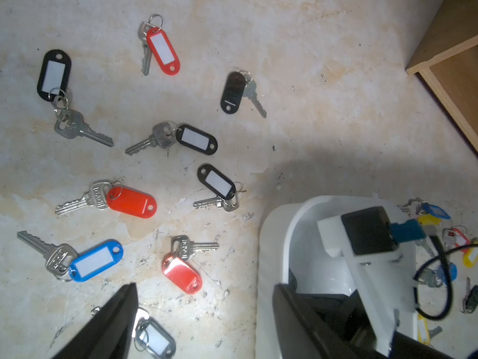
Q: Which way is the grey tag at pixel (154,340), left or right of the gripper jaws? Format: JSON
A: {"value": "left"}
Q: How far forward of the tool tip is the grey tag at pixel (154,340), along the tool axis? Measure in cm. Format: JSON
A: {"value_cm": 4.7}
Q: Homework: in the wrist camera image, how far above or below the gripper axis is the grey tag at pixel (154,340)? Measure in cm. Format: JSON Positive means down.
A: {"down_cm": 13.4}
